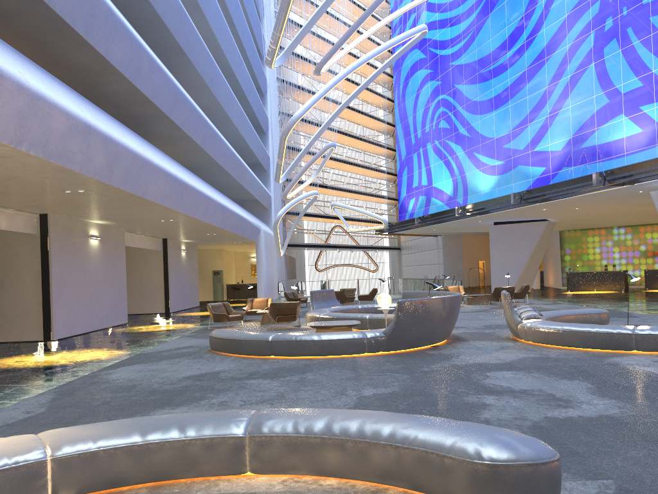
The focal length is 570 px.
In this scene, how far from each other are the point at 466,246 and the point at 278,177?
23.0m

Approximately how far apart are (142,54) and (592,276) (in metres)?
26.9

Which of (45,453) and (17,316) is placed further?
(17,316)

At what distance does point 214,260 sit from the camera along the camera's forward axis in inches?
1524

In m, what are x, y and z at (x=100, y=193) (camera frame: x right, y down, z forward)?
(-5.03, -1.60, 12.54)

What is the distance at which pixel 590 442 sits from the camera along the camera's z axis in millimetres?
4812

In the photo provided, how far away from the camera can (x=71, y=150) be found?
31.0ft

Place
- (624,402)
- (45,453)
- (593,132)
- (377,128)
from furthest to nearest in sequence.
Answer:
(377,128) → (593,132) → (624,402) → (45,453)

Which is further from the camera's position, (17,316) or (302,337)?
(17,316)

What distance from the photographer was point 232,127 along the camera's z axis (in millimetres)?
29087

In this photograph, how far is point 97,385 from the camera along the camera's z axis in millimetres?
8365

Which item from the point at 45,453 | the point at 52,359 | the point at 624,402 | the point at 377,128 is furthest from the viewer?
the point at 377,128

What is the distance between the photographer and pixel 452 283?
41.4 meters

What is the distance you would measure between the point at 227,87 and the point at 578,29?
47.3ft

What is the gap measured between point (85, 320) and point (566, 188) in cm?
1772

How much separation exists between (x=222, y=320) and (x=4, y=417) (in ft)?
33.6

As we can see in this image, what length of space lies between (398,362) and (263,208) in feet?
99.5

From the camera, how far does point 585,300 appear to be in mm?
23536

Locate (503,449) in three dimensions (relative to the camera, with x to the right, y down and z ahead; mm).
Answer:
(1059, 1113, 3457)

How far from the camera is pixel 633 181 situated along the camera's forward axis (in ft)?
64.7

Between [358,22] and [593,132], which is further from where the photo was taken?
[593,132]

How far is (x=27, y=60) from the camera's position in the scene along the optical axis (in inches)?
341

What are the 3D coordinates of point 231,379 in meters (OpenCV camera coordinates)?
(-1.44, 1.67, 8.41)
